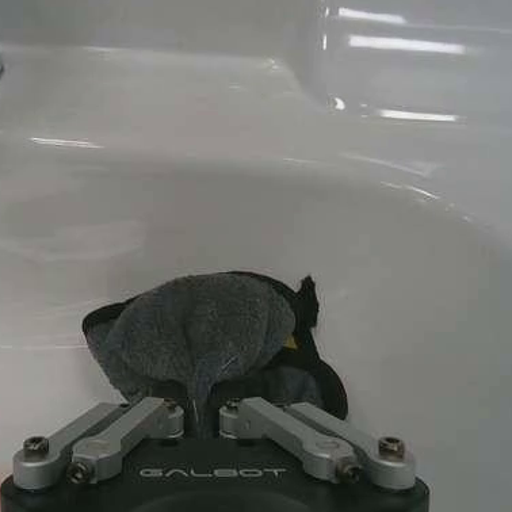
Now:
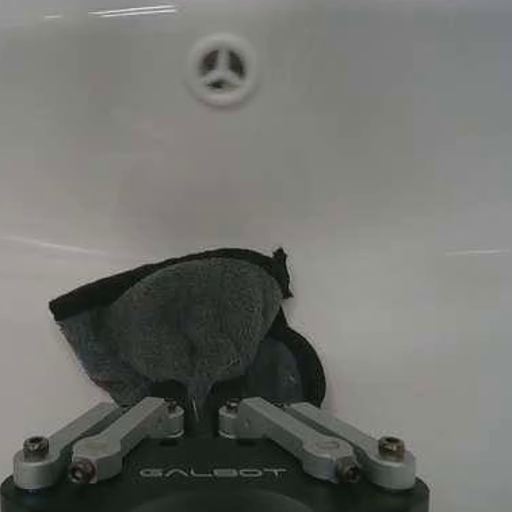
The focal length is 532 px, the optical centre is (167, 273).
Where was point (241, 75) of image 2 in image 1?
out of view
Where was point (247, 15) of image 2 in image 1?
out of view
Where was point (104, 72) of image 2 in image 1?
out of view
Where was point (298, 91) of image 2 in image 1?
out of view
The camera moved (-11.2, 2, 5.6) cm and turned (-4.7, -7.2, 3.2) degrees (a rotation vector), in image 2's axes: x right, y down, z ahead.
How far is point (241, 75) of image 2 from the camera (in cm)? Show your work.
In image 1: out of view, so can't triangulate
Depth by eye ≈ 20.4 cm
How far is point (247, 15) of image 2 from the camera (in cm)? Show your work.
In image 1: out of view, so can't triangulate
Depth by eye ≈ 19.2 cm
